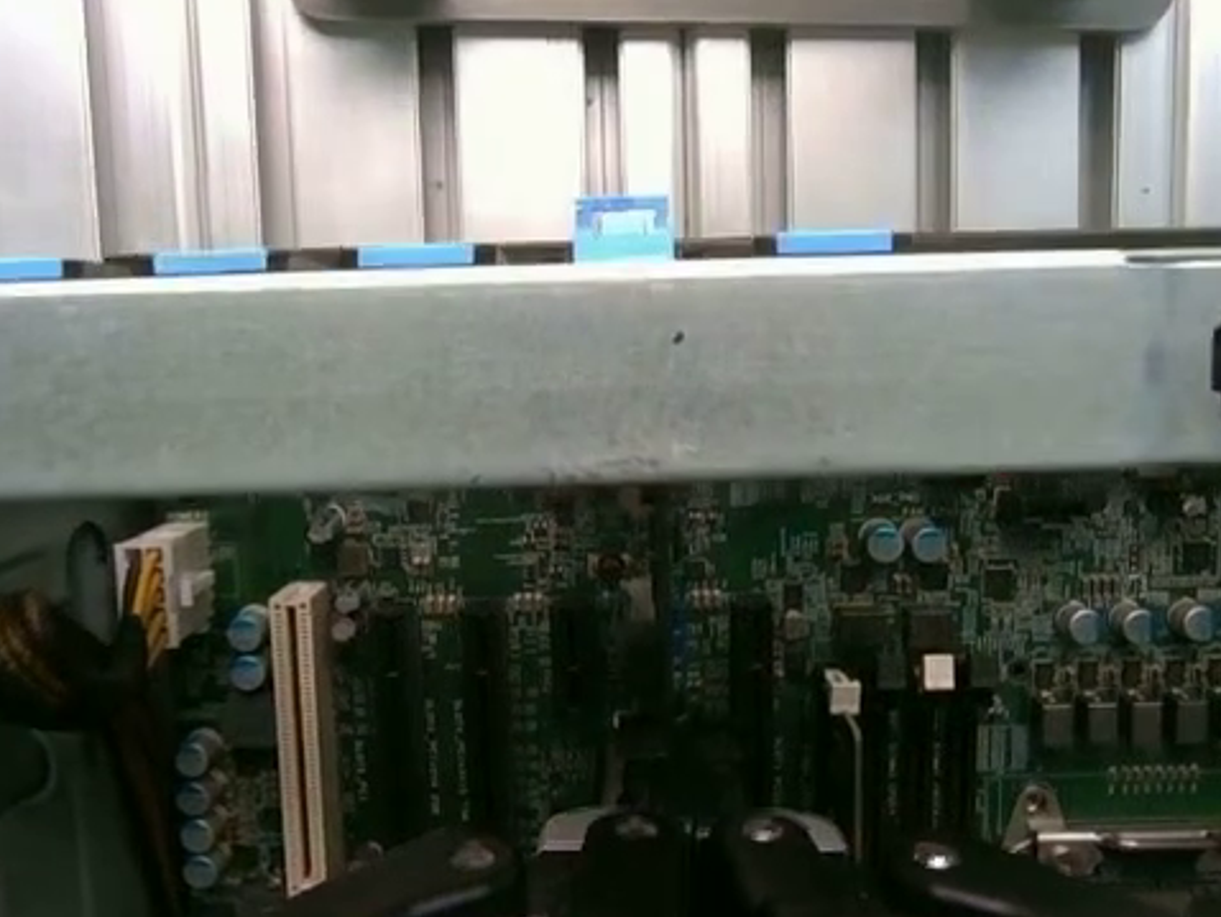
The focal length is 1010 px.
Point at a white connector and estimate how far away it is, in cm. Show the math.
Pixel: (164, 568)
Endpoints: (158, 527), (172, 646)
Apparent size = sqrt((172 - 158)**2 + (646 - 527)**2) = 120 px
Real size ~ 2.5 cm
Depth = focal length * real size / apparent size = 1010 * 2.5 / 120 = 21.0 cm
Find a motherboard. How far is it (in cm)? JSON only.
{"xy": [1074, 670], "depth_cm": 23.4}
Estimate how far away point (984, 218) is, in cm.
24.3
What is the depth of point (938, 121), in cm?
24.1
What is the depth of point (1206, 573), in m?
0.231
